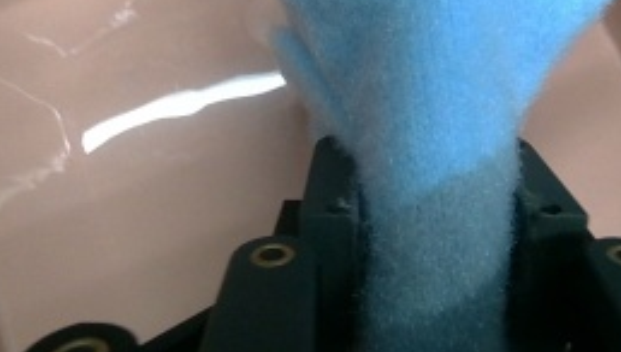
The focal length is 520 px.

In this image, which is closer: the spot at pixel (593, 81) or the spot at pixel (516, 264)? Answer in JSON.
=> {"estimate": "spot at pixel (516, 264)"}
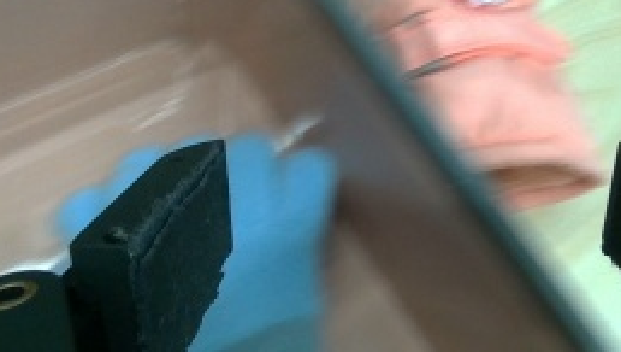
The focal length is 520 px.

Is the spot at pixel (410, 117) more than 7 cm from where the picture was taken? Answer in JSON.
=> {"estimate": true}
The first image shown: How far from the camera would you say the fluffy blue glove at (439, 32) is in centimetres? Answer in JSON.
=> {"estimate_cm": 8.0}
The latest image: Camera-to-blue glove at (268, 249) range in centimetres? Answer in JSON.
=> {"estimate_cm": 18.1}
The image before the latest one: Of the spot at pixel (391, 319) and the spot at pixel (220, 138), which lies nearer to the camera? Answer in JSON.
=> {"estimate": "spot at pixel (391, 319)"}
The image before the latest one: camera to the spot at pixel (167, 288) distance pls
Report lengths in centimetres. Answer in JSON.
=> {"estimate_cm": 15.3}
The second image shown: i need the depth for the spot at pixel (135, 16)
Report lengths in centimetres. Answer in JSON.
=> {"estimate_cm": 20.0}
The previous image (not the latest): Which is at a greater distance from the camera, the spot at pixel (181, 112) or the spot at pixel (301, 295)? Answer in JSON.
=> {"estimate": "spot at pixel (181, 112)"}
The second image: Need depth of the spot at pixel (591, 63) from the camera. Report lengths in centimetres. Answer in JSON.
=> {"estimate_cm": 24.5}
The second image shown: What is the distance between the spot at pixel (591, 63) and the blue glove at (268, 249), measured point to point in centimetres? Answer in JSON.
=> {"estimate_cm": 18.6}
